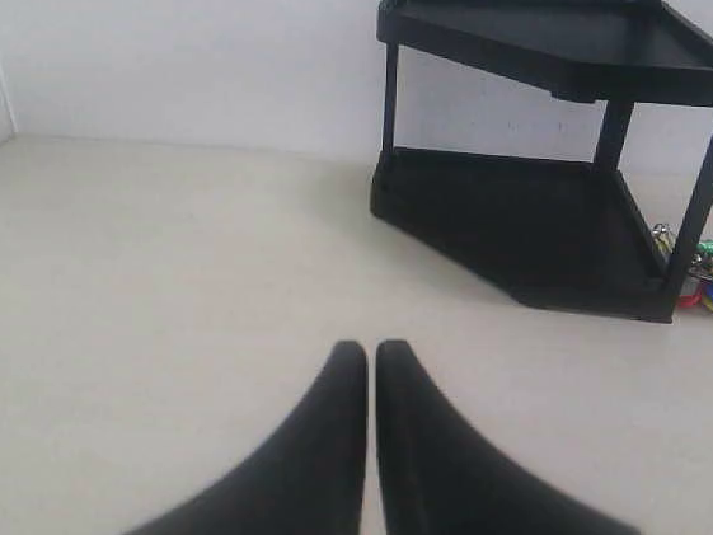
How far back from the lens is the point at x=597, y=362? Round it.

about 41 cm

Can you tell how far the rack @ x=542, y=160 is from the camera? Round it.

about 65 cm

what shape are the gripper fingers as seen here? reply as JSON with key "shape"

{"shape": "tapered, narrowing toward the tips"}

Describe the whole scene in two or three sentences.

A black two-level stand with angled corners sits on a pale, mostly empty surface in front of a whitish wall. Some small multicoloured items are partly visible at the right edge, behind one of the stand's legs. Two dark gripper fingers reach in from the bottom of the frame.

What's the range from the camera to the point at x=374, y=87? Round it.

about 65 cm

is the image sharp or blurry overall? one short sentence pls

The background is fairly sharp, but the gripper fingers up close are blurry.

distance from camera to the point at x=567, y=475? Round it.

about 34 cm

